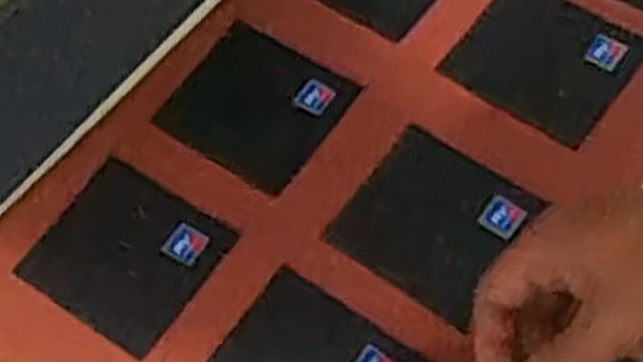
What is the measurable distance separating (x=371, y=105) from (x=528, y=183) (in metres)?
0.103

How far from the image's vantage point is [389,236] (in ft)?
1.851

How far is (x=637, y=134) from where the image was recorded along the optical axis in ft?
1.912

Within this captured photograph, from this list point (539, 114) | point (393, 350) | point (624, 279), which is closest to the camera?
point (624, 279)

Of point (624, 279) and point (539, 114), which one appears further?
point (539, 114)

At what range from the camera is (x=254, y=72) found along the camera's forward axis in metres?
0.617

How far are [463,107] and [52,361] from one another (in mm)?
275

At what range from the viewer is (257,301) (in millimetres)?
559

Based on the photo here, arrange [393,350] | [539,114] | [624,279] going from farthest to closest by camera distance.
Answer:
[539,114] > [393,350] > [624,279]

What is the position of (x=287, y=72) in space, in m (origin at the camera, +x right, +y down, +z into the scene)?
(-0.021, -0.066, 0.616)

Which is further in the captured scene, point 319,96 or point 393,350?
point 319,96

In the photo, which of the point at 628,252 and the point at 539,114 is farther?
the point at 539,114

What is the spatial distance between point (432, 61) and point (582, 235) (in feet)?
0.750

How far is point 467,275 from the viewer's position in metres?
0.550

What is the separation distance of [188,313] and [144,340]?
0.028 meters

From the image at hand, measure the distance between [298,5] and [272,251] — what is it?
0.538 feet

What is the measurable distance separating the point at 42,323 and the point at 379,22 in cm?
27.2

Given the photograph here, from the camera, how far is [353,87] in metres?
0.611

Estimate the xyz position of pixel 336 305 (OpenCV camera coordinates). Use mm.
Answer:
(8, 68, 553)

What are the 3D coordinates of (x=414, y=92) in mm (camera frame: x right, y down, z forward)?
(55, -53, 605)

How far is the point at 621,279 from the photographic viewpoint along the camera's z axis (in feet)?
1.306

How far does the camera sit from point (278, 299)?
1.835 feet

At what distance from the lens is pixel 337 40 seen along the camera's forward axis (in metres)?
0.626
